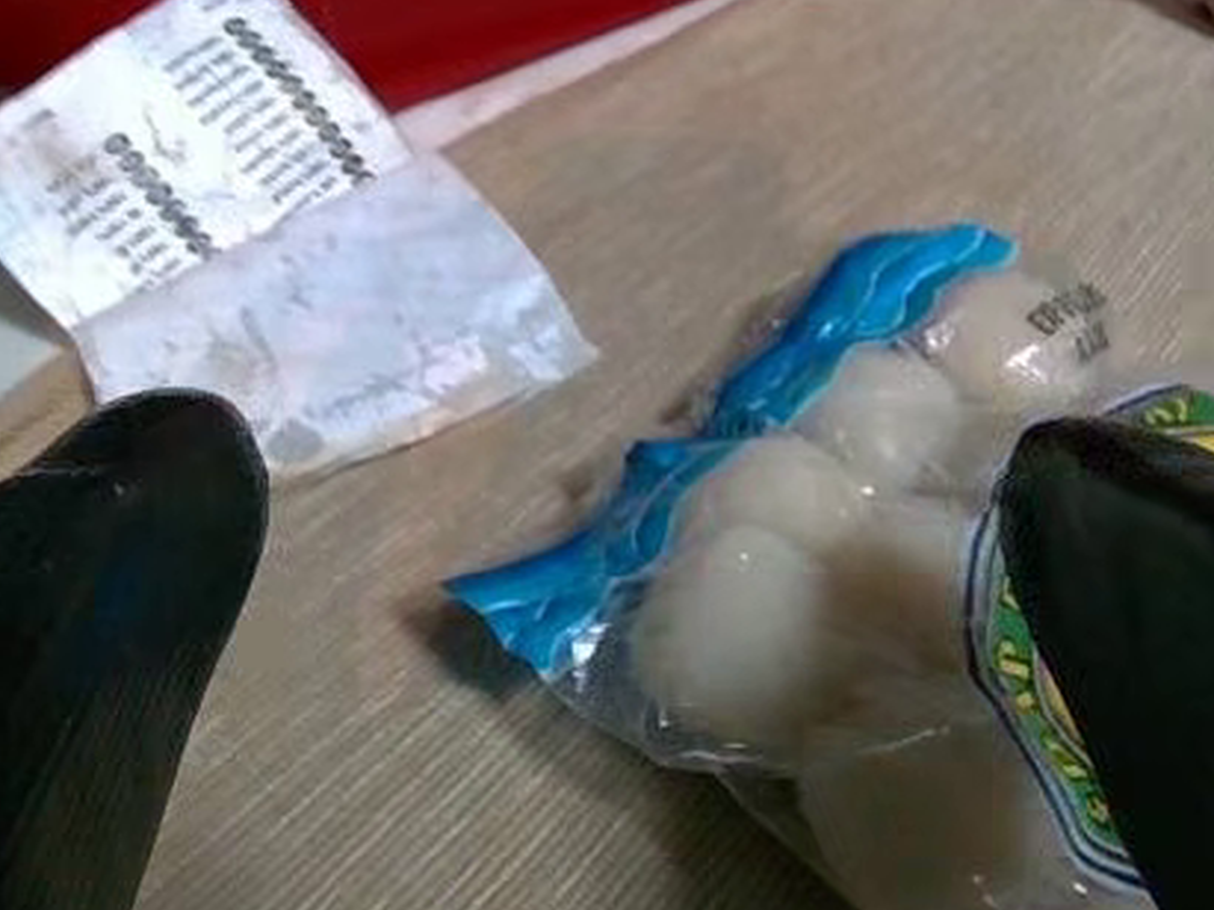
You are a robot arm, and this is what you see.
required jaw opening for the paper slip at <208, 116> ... 4 cm
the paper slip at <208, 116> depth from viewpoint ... 22 cm
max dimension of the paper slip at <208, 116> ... 7 cm
